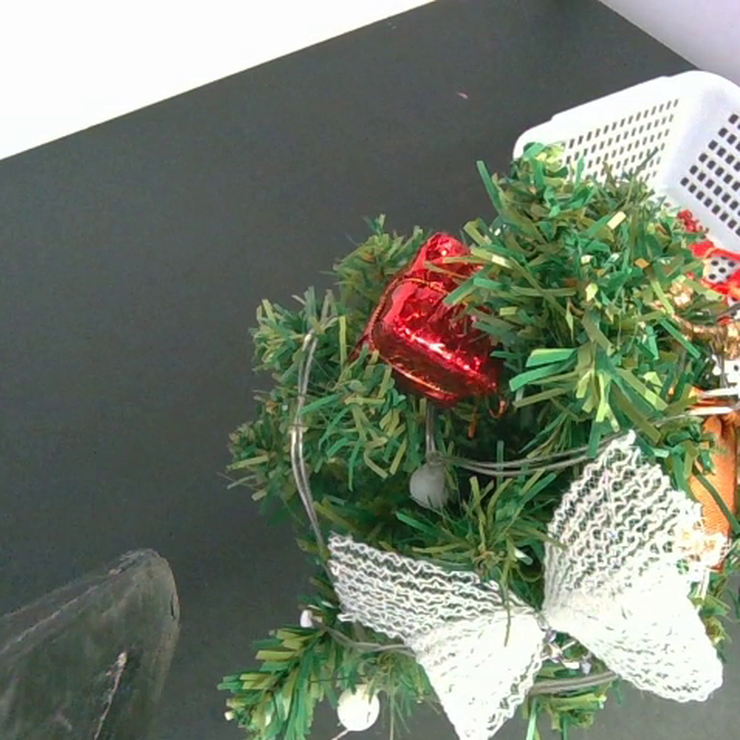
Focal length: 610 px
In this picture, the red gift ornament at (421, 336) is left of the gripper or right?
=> left
